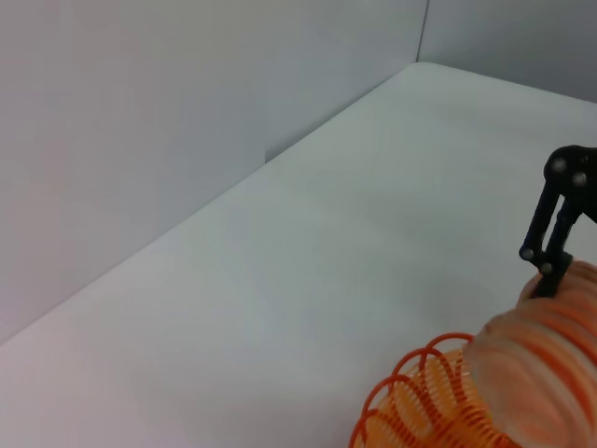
camera-to-point (x=314, y=353) distance: 39.1 cm
camera-to-point (x=367, y=314) distance: 42.3 cm
camera-to-point (x=270, y=360) distance: 38.5 cm
camera-to-point (x=129, y=135) distance: 41.6 cm
camera-to-point (x=517, y=273) distance: 46.5 cm
camera-to-point (x=536, y=101) distance: 73.9 cm
